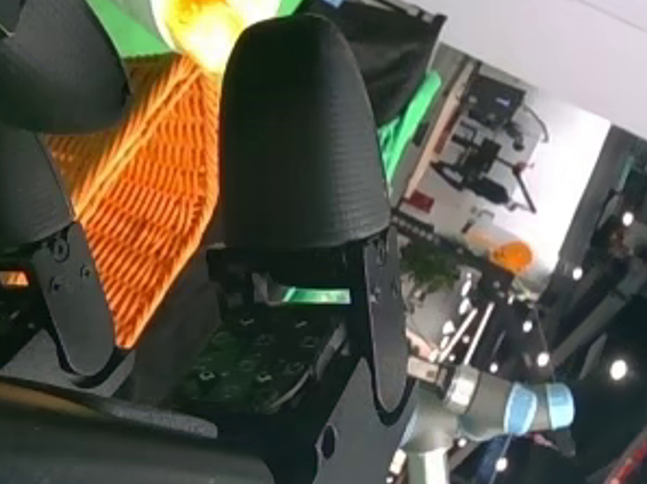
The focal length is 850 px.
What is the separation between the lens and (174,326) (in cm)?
101.6

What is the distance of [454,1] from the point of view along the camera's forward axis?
9.277 ft

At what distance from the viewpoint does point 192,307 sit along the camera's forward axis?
102.9 centimetres

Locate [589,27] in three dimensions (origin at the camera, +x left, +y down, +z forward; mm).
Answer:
(-838, -678, 2677)

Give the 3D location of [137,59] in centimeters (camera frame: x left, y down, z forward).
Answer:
(9.2, -9.1, 41.9)

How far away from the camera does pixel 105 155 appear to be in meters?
0.366

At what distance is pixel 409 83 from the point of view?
1253 mm

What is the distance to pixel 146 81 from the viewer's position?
0.397 meters

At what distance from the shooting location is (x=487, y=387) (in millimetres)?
1268

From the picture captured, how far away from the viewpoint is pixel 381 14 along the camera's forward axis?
1288 mm

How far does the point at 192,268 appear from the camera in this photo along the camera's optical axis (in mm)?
1049
